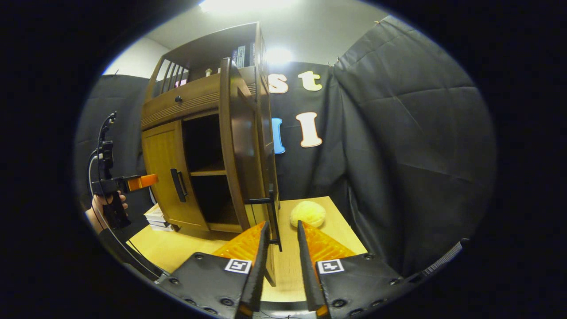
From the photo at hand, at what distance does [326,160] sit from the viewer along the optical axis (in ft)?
3.721

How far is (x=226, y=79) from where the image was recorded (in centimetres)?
11.4

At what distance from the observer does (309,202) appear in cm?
67.8

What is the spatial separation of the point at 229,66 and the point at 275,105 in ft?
3.292

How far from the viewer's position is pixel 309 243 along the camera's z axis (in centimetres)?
9.4

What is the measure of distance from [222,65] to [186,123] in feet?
1.426

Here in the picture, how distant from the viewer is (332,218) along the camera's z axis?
684mm

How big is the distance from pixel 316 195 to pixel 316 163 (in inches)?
12.50

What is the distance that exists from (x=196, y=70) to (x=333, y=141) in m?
1.251

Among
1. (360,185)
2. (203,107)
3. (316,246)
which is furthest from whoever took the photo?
(360,185)

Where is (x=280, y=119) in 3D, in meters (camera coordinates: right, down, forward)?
(-0.034, -0.365, 1.018)

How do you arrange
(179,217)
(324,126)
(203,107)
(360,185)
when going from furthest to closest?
1. (324,126)
2. (360,185)
3. (179,217)
4. (203,107)

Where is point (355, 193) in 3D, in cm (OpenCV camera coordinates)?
(53.9, 26.4, 98.0)

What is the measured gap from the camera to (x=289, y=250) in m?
0.485

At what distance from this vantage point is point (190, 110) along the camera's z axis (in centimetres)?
37.3

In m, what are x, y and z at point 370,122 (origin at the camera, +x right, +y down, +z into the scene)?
(0.534, -0.284, 0.742)

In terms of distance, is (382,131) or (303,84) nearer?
(382,131)

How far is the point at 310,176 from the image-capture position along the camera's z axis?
1.138 metres

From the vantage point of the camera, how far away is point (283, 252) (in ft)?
1.552

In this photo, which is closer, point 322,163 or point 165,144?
point 165,144

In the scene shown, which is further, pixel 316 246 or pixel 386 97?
pixel 386 97

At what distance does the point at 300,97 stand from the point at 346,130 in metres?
0.478

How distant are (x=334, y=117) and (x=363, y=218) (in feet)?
3.101
